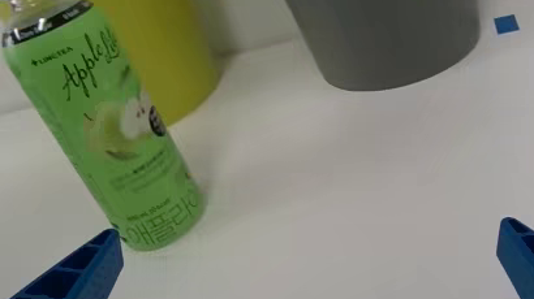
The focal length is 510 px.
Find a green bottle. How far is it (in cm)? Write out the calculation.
Pixel: (70, 61)
Edge pixels: (46, 123), (132, 69)
Size in pixels = √((132 - 46)² + (123 - 69)²) = 102 px
Physical size ≈ 5.9 cm
Depth = focal length · physical size / size in pixels = 510 · 5.9 / 102 = 29.5 cm
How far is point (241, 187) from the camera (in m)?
0.382
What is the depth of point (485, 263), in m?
0.252
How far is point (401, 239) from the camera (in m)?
0.284
